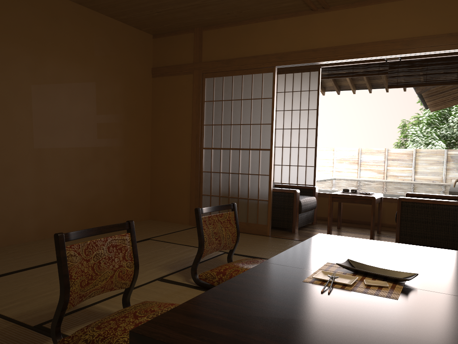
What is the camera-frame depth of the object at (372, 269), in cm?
190.5
